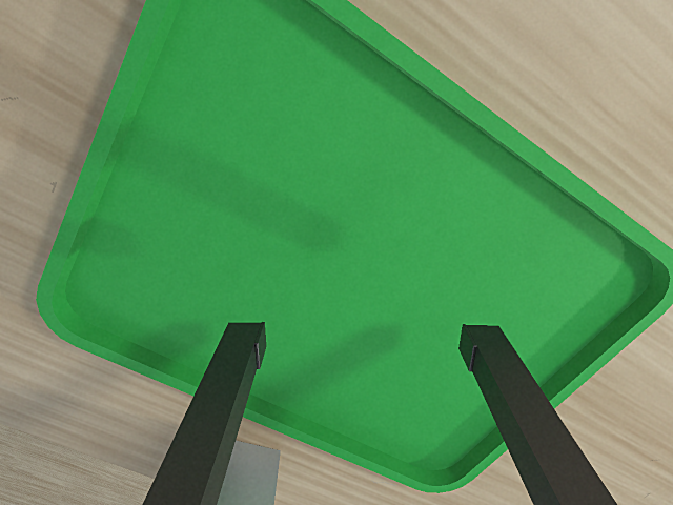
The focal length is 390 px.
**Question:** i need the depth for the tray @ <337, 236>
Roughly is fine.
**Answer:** 17 cm

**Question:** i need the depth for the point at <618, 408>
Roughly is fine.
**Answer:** 22 cm

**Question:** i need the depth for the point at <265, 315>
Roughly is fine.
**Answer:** 18 cm

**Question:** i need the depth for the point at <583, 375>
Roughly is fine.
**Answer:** 19 cm

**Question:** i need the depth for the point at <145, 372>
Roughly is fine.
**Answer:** 18 cm

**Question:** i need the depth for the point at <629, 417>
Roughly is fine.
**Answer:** 22 cm

